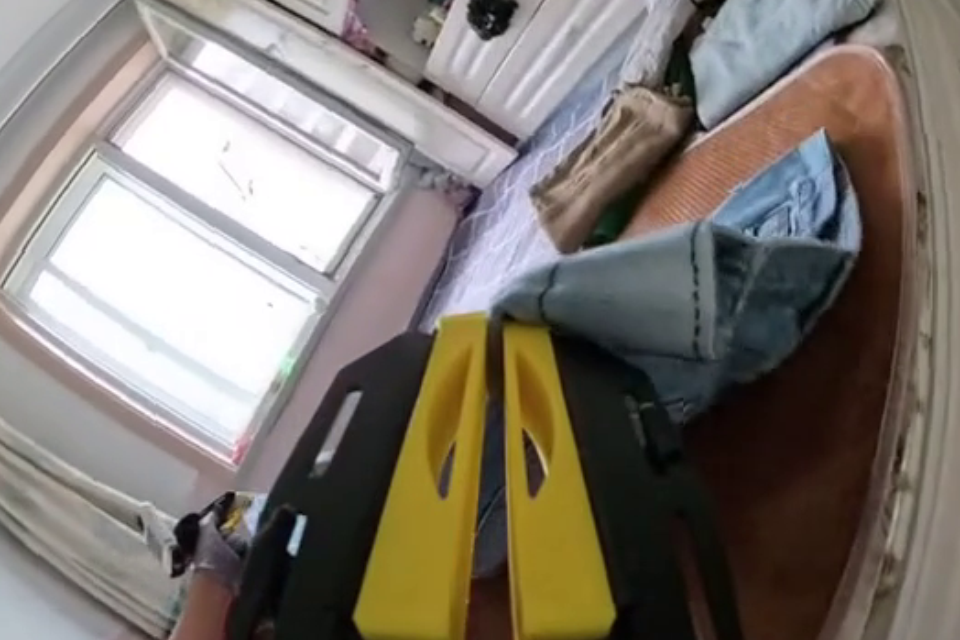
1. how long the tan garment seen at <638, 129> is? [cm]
35.7cm
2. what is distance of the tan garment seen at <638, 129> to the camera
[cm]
93.2cm
